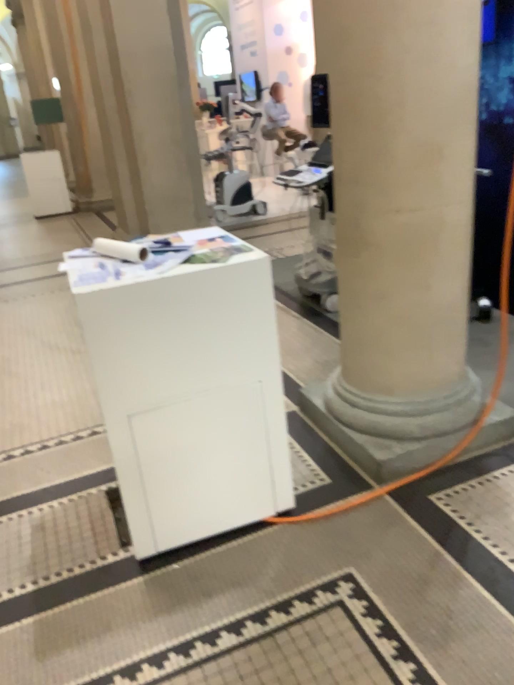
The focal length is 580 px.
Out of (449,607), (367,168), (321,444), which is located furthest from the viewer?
(321,444)

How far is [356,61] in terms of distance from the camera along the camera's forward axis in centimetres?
194

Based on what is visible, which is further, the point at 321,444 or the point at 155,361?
the point at 321,444

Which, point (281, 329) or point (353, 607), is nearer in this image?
point (353, 607)

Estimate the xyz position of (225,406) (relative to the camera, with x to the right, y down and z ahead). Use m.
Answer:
(-0.11, 0.22, 1.91)

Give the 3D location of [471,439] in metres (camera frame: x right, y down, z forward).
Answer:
(0.89, 0.41, 2.41)

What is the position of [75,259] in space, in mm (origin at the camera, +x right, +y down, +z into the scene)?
(-646, -286, 2035)

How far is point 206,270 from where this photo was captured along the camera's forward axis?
68.2 inches

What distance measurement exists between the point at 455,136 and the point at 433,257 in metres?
0.42

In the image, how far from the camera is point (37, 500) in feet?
7.86

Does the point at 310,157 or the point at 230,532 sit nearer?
the point at 230,532

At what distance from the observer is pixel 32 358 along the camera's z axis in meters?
3.86

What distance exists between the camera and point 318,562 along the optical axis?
75.9 inches

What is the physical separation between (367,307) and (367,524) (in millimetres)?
818

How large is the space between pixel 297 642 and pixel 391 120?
167 centimetres

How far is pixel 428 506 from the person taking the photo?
213 cm

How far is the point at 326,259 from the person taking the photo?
409cm

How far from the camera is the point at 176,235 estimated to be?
2.13 meters

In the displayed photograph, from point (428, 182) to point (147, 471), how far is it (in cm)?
138

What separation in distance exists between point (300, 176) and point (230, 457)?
240 cm

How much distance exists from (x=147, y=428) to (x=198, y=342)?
0.32 metres

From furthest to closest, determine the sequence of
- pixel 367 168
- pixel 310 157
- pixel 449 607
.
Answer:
pixel 310 157 → pixel 367 168 → pixel 449 607

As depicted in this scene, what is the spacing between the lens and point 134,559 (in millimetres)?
2016
